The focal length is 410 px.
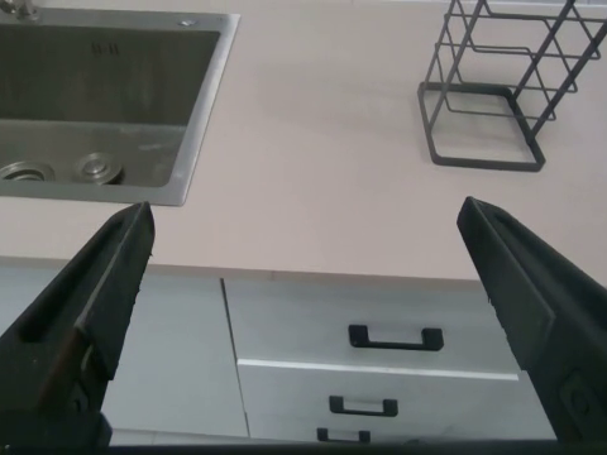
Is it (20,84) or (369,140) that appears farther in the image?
(20,84)

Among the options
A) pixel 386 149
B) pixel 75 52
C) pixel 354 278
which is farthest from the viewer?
pixel 75 52

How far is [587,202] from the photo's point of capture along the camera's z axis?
44.9 cm

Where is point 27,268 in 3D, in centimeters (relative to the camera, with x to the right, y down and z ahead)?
(-25.4, 3.8, 36.3)

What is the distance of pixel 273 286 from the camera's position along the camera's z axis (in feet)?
1.284

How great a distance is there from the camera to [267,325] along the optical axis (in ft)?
1.524

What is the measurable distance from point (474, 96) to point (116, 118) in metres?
0.599

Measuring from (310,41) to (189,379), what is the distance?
0.555 m

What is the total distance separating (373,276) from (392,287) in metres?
0.022

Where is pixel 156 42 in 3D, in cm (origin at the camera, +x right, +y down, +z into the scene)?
(-23.8, -29.9, 65.6)

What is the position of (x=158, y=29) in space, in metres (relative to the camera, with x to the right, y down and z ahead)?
(-0.230, -0.314, 0.644)

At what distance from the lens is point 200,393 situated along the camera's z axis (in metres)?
0.659

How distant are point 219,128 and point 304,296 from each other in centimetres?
22.3

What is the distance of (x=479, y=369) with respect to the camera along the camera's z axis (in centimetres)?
55.4

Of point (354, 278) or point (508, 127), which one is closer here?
point (354, 278)

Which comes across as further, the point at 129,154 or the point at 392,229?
the point at 129,154

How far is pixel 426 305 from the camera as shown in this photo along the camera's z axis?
16.78 inches

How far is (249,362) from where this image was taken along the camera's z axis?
549 mm

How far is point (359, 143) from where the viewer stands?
483mm

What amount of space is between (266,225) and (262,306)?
0.092m

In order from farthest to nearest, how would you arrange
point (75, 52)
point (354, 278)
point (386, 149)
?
point (75, 52), point (386, 149), point (354, 278)

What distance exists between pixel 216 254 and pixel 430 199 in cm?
22.3

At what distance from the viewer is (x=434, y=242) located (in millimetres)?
393
